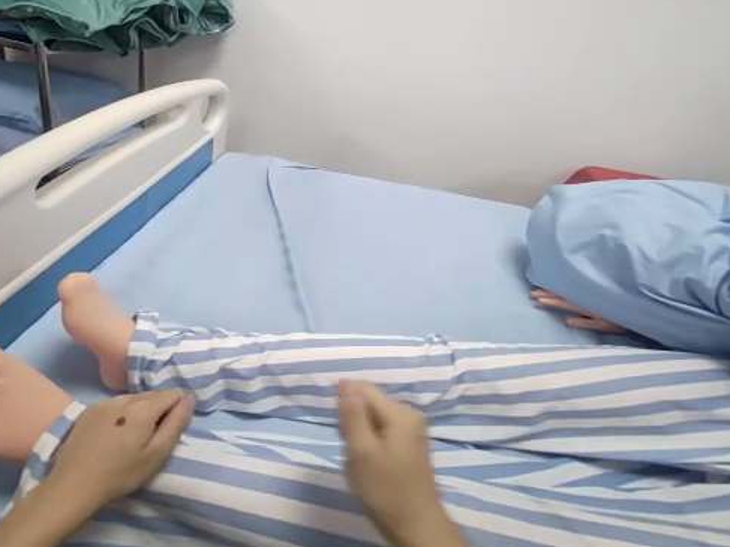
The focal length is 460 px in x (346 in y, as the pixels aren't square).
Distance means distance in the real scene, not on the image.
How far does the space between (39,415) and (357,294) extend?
0.442 meters

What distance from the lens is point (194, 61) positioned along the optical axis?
1.249 meters

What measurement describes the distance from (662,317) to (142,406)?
64.9 centimetres

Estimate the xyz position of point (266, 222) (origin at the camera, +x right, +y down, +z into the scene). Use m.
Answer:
(-0.175, -0.116, 0.815)

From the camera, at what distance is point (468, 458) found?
0.600 metres

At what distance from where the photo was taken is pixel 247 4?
3.527 ft

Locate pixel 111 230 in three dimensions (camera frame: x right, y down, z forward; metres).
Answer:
(-0.366, -0.076, 0.633)

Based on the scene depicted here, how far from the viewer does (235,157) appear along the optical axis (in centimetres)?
98.3

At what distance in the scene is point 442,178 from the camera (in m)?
1.208

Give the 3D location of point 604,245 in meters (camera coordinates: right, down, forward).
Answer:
(0.329, -0.060, 0.721)

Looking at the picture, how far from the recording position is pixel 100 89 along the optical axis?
118.5 cm

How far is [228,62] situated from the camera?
1196mm

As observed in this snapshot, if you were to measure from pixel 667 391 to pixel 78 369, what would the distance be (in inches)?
25.68

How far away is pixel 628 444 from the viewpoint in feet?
2.062

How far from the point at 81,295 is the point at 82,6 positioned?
752 millimetres

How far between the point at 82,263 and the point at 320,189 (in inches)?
20.45

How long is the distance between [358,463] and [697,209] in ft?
2.126

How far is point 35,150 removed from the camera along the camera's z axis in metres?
0.411
